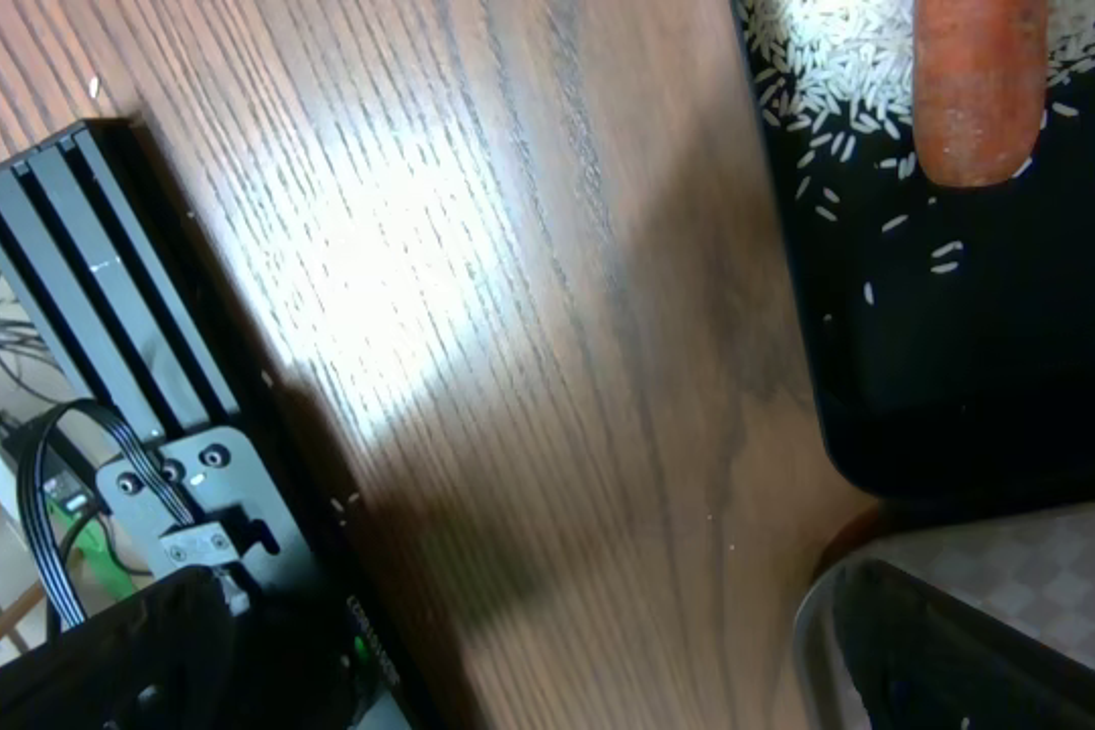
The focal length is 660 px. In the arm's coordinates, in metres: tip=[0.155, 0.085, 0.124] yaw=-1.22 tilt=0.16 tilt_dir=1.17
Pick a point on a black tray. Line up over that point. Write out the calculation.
Black tray: at (992, 394)
Spot straight below the gripper: (570, 328)
Gap right in the image ≈ 0.136 m
Gap up in the image ≈ -0.013 m
Image right, in the arm's axes = (cos(yaw), sin(yaw)) = (cos(-1.22), sin(-1.22)) = (0.344, -0.939)
Image up, in the arm's axes = (-sin(yaw), cos(yaw)) = (0.939, 0.344)
Move = gap right × image right + gap up × image up = 0.136 × (0.344, -0.939) + (-0.013) × (0.939, 0.344) = (0.035, -0.132) m
New position = tip + move = (0.155, 0.085) + (0.035, -0.132) = (0.190, -0.047) m
Distance to move = √(0.035² + (-0.132)²) = 0.137 m
Lined up to begin with (within 0.02 m)? 0.137 ≥ 0.02, so no
